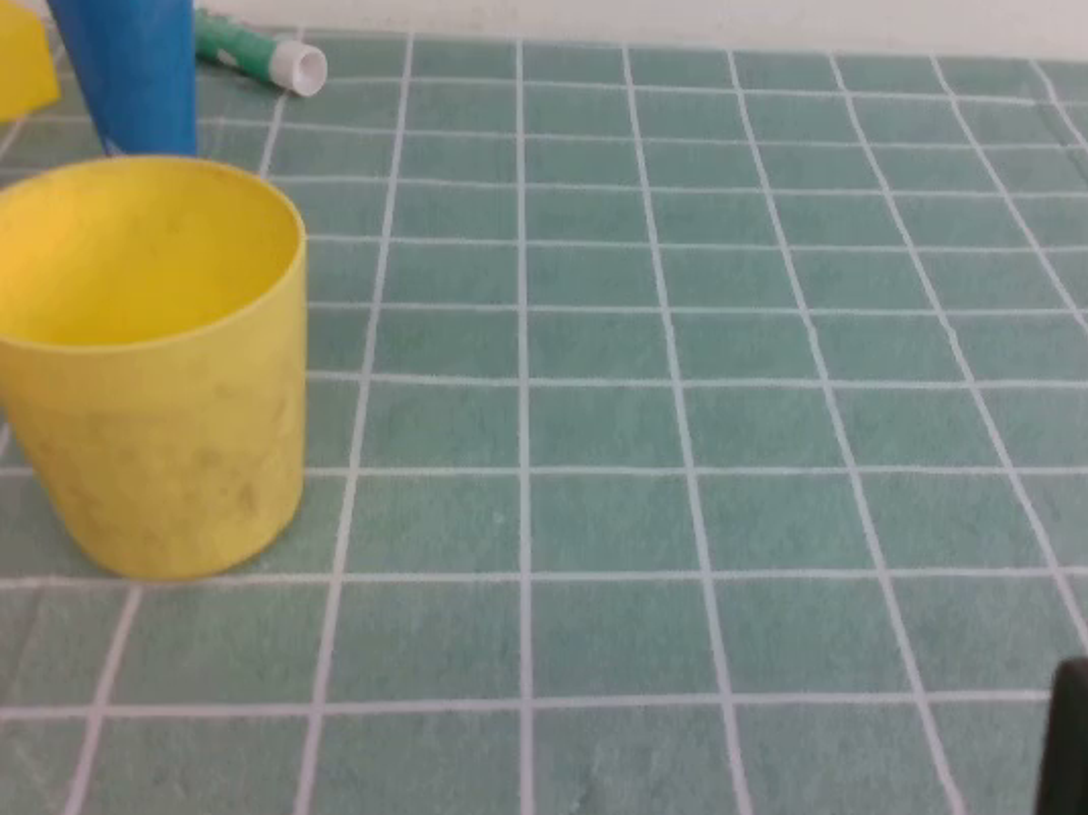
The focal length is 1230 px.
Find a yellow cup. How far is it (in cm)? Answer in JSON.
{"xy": [151, 269], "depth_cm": 32.2}
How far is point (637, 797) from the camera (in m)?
0.281
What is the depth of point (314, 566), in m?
0.325
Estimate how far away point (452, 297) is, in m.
0.423
